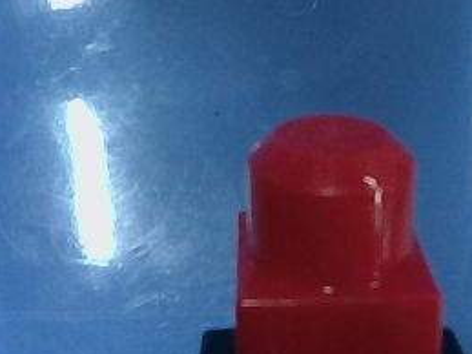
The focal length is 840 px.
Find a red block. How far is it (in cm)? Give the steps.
Pixel: (339, 309)
Endpoints: (237, 312), (440, 312)
Span in pixels = 440 - 237 = 203 px
Physical span ≈ 3.0 cm
Distance = focal length · physical span / span in pixels = 840 · 3.0 / 203 = 12.4 cm
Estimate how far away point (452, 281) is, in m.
0.307
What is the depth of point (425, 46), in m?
0.279
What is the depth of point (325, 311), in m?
0.125
